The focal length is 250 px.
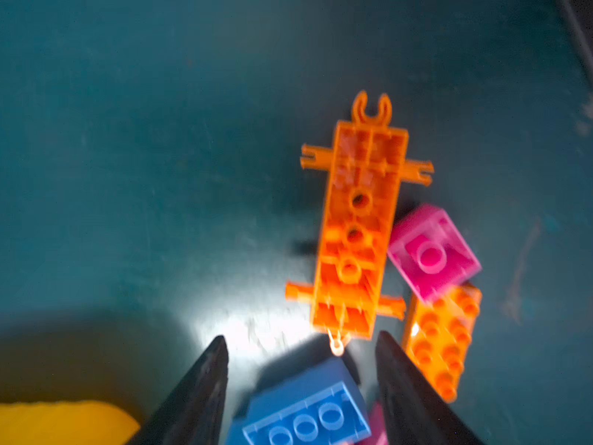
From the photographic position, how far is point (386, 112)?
0.383ft

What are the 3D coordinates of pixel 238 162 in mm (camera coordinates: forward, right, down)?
(137, -32, -32)

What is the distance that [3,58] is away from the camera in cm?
13.1

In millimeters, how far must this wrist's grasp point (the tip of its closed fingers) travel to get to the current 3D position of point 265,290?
58

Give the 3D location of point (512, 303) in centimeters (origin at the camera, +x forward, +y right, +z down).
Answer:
(14.7, 12.5, 4.3)

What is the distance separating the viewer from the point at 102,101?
133mm

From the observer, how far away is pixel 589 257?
0.458ft

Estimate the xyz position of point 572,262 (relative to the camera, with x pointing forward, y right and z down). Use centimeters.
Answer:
(14.1, 15.4, 2.1)

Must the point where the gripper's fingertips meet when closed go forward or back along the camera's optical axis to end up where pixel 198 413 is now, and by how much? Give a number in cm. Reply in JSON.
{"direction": "back", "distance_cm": 2.5}

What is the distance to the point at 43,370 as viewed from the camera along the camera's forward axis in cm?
17.2

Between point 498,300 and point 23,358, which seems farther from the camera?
point 23,358

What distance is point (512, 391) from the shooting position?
0.16 m

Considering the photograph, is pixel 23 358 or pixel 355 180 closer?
pixel 355 180

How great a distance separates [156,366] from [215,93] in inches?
6.42

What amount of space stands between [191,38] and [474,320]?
0.708 ft

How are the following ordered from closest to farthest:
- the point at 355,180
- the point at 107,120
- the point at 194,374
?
1. the point at 194,374
2. the point at 355,180
3. the point at 107,120

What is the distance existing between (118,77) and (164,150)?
0.140 feet

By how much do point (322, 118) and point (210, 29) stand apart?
0.236 ft

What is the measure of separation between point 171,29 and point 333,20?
8.4 centimetres

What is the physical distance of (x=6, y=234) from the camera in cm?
15.3

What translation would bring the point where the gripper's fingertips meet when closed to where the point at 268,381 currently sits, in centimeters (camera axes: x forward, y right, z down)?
(6.8, -1.7, 5.0)

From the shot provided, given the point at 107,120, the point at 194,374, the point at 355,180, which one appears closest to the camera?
the point at 194,374

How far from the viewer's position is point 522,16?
0.12m

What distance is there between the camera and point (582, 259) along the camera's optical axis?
0.459ft

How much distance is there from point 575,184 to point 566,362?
10.0 centimetres

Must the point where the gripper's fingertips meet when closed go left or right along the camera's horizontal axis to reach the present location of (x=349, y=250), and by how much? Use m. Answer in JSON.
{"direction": "right", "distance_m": 0.026}
